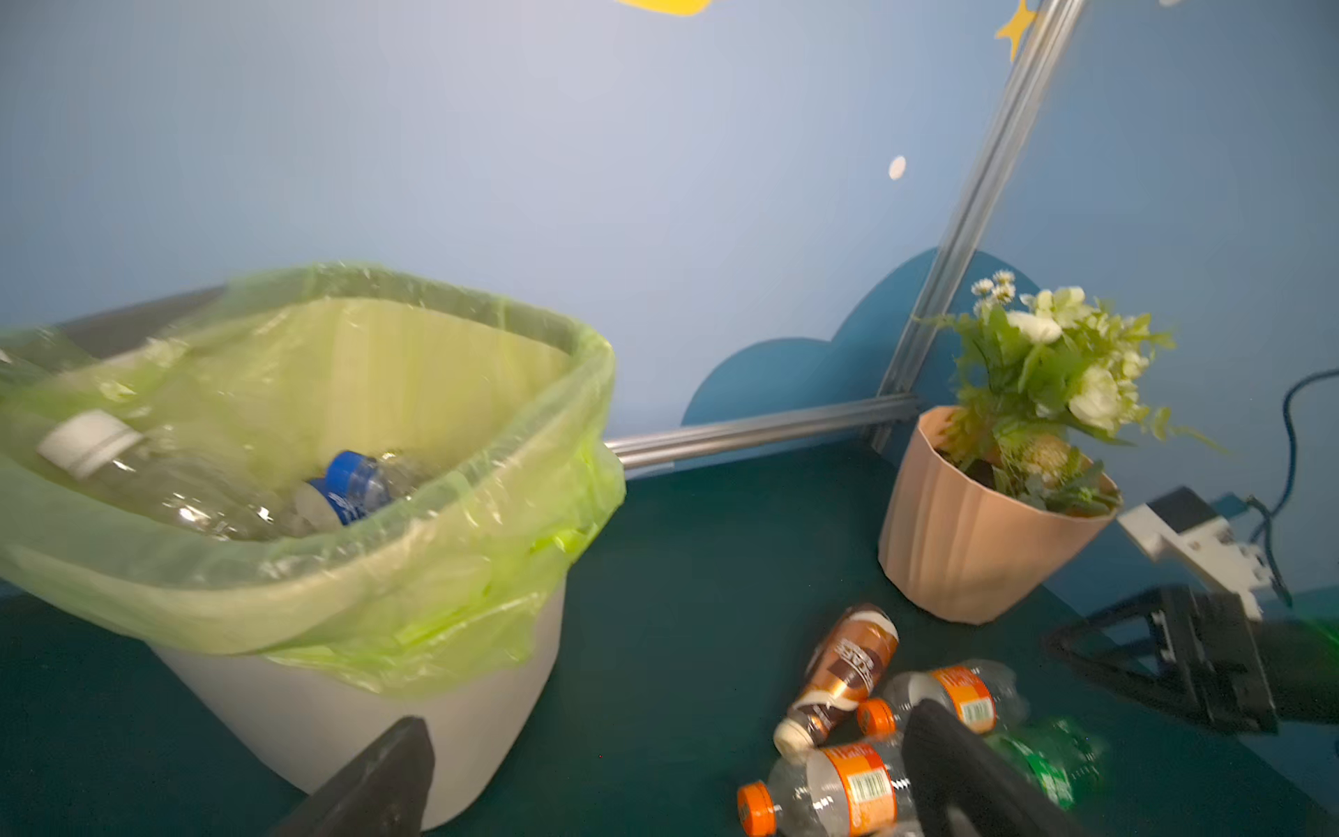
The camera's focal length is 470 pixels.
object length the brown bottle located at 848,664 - 15.7 centimeters
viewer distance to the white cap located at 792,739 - 39.6 centimeters
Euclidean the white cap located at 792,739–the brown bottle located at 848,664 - 8.2 centimeters
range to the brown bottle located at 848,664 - 42.7 centimeters
